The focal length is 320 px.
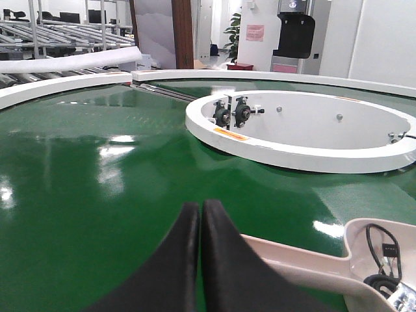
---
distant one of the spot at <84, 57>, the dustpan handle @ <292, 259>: the spot at <84, 57>
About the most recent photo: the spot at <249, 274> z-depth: 7.1 centimetres
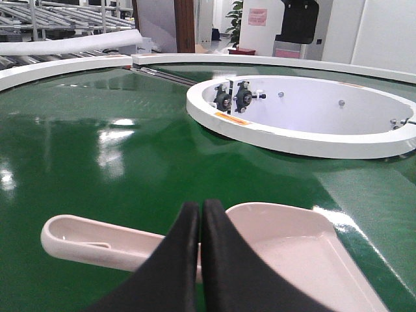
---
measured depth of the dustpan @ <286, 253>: 34.7 centimetres
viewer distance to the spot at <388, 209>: 43.9 centimetres
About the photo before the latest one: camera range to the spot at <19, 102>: 94.3 centimetres
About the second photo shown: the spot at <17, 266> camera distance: 31.1 centimetres
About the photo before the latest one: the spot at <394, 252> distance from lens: 36.1 centimetres
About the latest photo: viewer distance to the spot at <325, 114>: 108.9 centimetres
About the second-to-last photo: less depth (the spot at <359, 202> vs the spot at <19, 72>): the spot at <359, 202>
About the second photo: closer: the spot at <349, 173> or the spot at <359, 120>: the spot at <349, 173>
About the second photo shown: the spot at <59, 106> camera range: 77.6 centimetres
